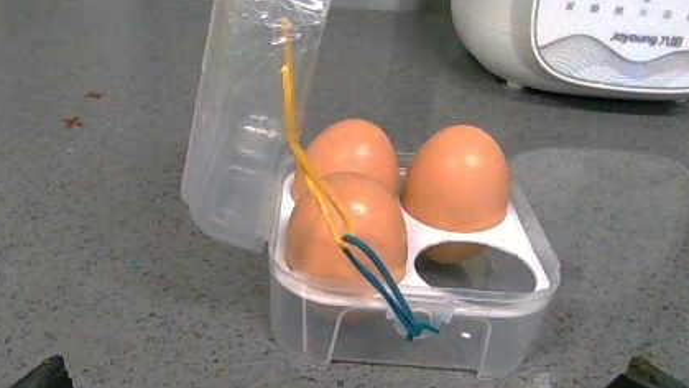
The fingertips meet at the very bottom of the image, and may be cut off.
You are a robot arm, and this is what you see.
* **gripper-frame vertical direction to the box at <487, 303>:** down
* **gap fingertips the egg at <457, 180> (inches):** 6.6
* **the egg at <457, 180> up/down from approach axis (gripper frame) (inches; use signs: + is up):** -1.4
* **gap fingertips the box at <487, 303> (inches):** 4.9
